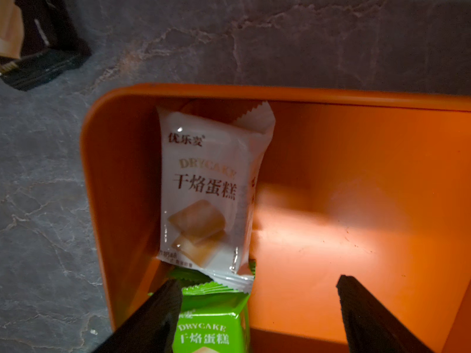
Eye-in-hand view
When the wrist drifts right in the image from above the black packet at pixel x=34, y=47, is it going toward or away from the green packet at pixel x=212, y=326?

Toward

Printed on a clear overhead transparency and flipped over, which side of the black packet at pixel x=34, y=47 would the green packet at pixel x=212, y=326 show up on, left or right?

Left

